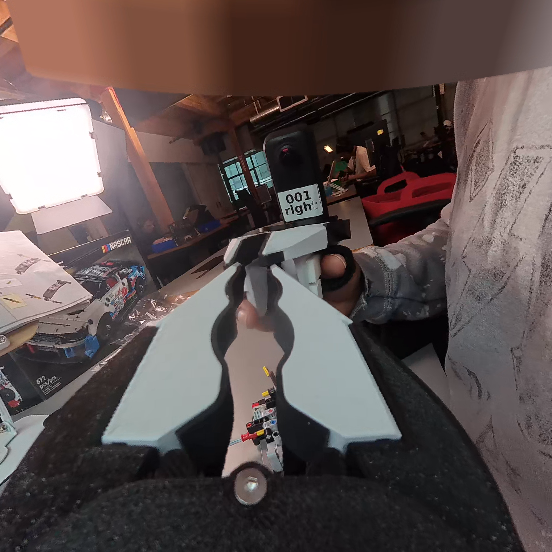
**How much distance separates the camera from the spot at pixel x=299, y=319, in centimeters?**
Roughly 9.9 centimeters.

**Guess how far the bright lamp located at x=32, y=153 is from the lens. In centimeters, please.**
Somewhere near 60.2 centimeters.

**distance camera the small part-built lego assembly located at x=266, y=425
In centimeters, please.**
That's 27.5 centimeters.

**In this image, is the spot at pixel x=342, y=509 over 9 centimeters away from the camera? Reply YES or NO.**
NO

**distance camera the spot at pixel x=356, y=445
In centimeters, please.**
Depth: 6.1 centimeters.

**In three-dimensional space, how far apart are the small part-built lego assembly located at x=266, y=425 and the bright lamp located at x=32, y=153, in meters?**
My estimate is 0.710 meters.

